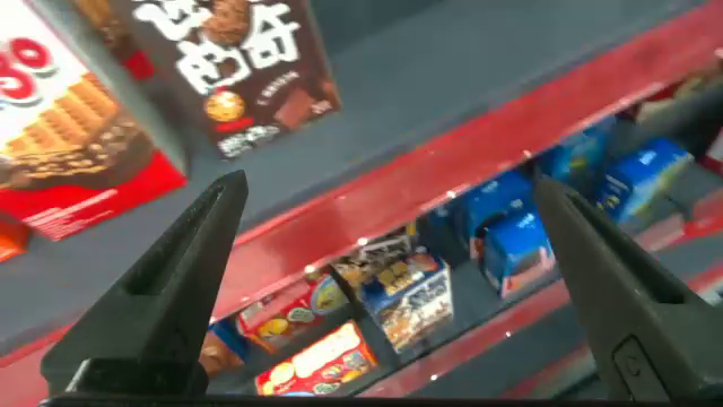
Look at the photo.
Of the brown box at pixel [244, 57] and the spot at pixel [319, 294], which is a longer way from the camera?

the spot at pixel [319, 294]

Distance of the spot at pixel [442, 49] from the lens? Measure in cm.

approx. 29 cm

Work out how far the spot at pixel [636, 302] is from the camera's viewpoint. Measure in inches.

approx. 3 in

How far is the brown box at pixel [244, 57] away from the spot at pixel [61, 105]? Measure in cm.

approx. 10 cm

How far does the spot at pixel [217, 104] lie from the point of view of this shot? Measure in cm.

approx. 22 cm

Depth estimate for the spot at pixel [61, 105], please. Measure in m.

approx. 0.19 m

